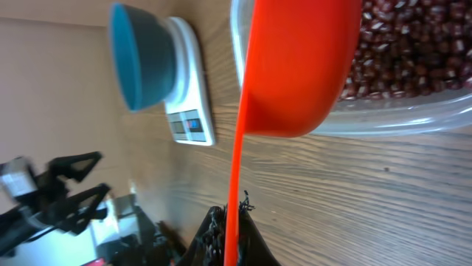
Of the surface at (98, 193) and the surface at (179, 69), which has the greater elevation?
surface at (98, 193)

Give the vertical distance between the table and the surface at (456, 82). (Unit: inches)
1.5

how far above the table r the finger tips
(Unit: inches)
5.7

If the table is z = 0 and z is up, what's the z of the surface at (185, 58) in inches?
1.2

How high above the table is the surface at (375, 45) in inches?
1.1

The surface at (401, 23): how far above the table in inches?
1.0

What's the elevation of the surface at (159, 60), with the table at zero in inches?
2.8

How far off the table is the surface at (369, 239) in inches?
0.0

